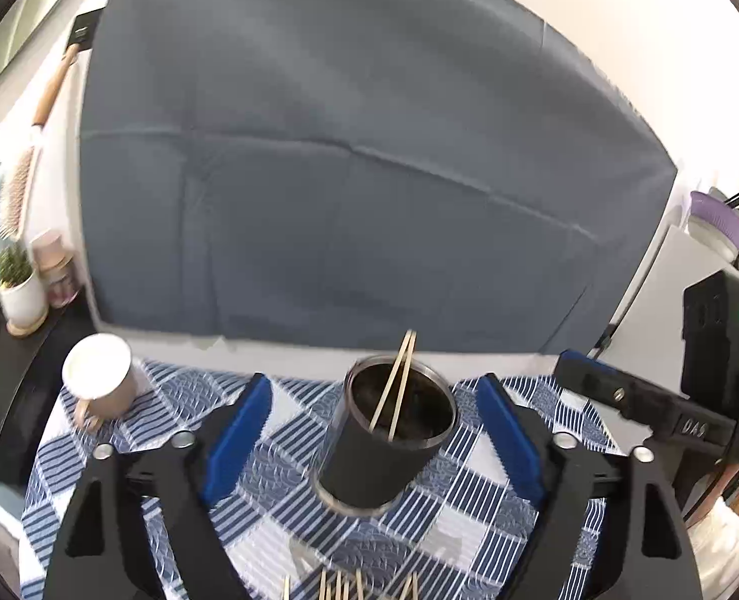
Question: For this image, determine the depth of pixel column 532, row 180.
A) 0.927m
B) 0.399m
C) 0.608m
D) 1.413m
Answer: B)

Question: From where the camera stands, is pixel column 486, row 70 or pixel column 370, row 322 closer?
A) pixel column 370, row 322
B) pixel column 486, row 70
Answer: B)

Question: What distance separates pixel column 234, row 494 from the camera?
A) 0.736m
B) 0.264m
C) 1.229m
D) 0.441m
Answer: B)

